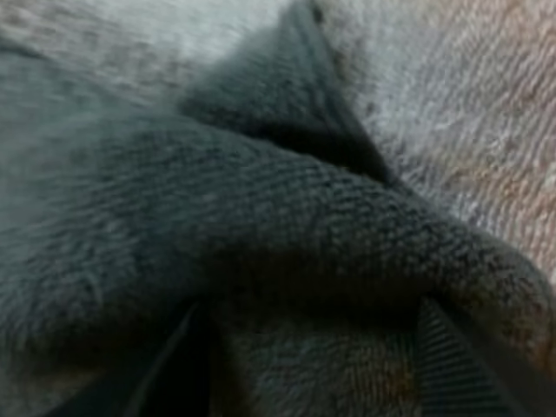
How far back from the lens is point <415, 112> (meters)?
0.123 m, roughly.
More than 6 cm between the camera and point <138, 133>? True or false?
true
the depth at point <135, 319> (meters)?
Its depth is about 0.113 m.
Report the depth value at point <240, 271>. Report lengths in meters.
About 0.114 m from the camera.
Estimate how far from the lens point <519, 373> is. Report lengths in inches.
Somewhere near 3.3 in.
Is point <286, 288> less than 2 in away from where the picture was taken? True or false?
false
